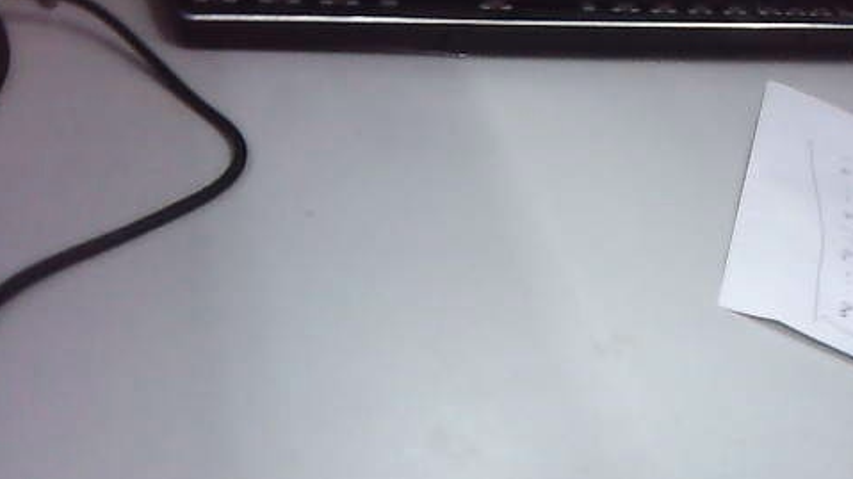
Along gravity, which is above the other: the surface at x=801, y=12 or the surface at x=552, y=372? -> It's the surface at x=801, y=12.
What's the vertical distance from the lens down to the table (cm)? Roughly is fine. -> The camera is at 18cm.
